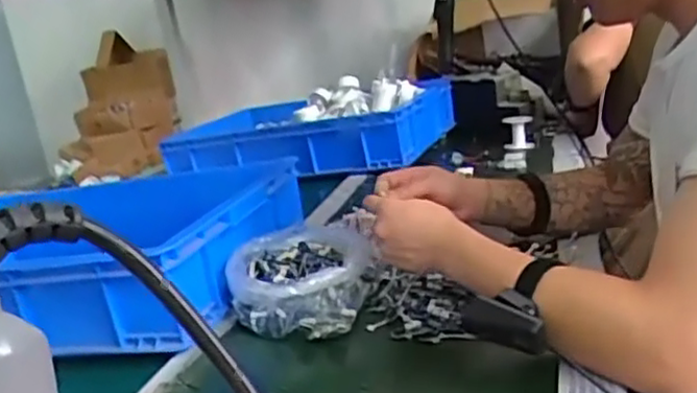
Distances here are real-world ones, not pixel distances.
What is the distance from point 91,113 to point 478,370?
1.777 metres

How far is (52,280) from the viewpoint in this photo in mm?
770

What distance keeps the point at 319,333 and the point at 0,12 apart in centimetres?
213.6

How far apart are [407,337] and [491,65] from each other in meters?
1.349

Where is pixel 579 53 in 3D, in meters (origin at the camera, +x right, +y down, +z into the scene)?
(0.454, -0.280, 1.403)

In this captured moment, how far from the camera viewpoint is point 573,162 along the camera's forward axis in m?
1.460

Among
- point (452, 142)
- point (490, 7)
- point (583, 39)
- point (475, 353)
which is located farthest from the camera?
point (490, 7)

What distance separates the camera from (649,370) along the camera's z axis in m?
0.544

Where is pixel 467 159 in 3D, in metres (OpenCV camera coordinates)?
(0.244, -0.076, 1.461)

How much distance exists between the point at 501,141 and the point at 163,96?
50.04 inches

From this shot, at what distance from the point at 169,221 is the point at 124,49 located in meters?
1.374

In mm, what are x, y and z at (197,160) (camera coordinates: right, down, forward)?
(-345, -82, 1635)

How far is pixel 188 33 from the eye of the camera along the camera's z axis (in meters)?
2.343

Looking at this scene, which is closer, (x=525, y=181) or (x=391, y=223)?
(x=391, y=223)

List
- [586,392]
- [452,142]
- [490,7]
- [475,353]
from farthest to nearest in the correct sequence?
[490,7] > [452,142] > [475,353] > [586,392]

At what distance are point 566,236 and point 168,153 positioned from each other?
101.5cm

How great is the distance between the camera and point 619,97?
1530 millimetres

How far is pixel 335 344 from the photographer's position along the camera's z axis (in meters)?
0.733

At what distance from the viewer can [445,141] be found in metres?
1.694

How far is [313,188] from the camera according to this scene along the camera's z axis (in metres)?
1.421

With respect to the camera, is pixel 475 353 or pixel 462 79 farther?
pixel 462 79

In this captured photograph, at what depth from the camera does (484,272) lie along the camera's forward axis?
0.727m

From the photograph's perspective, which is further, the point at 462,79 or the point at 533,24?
the point at 533,24
